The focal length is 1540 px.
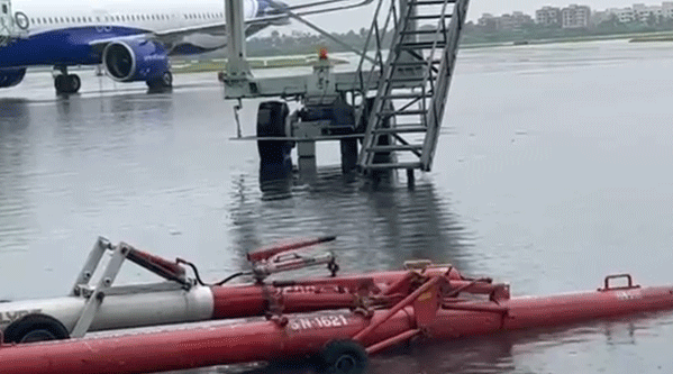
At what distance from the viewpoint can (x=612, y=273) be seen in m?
12.9

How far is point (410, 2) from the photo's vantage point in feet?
74.1

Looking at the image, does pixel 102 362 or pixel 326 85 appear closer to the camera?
pixel 102 362

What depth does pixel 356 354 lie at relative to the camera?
988 centimetres

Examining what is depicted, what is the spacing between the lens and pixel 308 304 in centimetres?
1075

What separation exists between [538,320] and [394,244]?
13.8ft

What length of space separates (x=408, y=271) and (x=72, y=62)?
51.7 meters

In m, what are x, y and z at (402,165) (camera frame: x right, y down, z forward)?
(0.89, -0.29, 20.60)

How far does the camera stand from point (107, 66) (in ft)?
188

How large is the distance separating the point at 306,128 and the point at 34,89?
2191 inches

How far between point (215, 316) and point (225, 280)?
1342 mm

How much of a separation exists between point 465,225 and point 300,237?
1.81 m

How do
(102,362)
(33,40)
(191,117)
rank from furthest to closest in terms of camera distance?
(33,40) > (191,117) > (102,362)

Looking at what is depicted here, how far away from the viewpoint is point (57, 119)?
4264cm

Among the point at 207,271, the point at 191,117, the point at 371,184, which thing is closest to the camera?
the point at 207,271

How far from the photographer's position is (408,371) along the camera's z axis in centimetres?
978

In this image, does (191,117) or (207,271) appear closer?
(207,271)

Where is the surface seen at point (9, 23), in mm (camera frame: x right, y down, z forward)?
(-11321, -5683, 52971)

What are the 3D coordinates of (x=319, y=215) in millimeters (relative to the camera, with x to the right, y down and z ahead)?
(-194, 324, 17702)

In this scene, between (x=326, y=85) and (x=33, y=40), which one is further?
(x=33, y=40)

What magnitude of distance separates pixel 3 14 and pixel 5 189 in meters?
30.6

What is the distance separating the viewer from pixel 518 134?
29.6m

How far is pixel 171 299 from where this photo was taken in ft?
34.9
